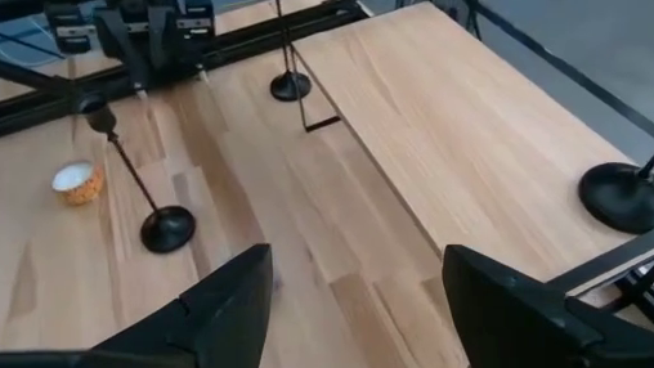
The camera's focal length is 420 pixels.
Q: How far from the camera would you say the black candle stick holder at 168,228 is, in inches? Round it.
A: 20 in from the camera.
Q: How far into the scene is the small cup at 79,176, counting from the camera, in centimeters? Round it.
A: Its depth is about 56 cm.
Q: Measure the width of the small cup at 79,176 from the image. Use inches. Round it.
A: Probably around 2 in.
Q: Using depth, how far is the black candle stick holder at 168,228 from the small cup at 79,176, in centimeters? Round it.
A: It's about 16 cm.
